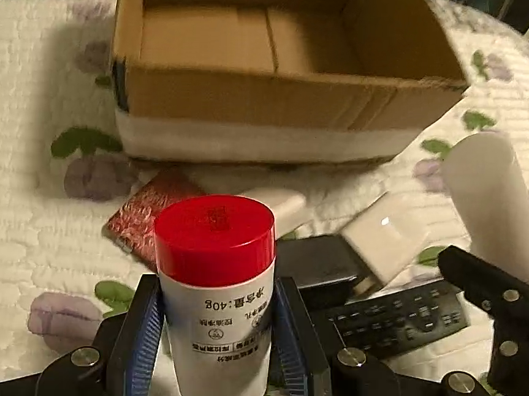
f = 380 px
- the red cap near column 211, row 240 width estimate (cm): 3.1
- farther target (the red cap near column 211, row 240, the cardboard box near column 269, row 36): cardboard box
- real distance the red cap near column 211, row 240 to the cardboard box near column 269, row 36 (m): 0.288
